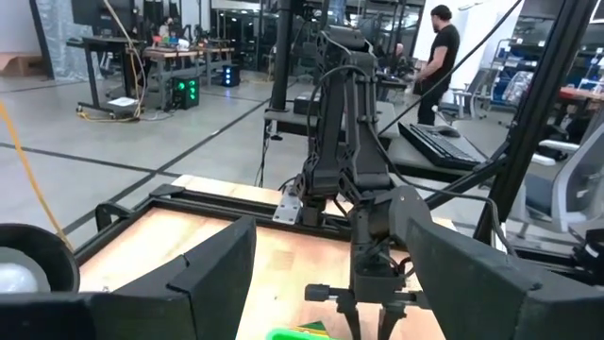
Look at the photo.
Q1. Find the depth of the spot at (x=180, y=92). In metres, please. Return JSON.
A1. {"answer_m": 4.61}

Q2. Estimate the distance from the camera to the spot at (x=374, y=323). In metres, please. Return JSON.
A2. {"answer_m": 0.47}

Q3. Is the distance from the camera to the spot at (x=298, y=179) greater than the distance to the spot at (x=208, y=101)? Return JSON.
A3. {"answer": false}

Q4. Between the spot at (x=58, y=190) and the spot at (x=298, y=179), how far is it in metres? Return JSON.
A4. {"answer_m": 2.40}

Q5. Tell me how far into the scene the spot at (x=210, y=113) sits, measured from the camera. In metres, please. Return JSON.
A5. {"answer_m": 4.60}

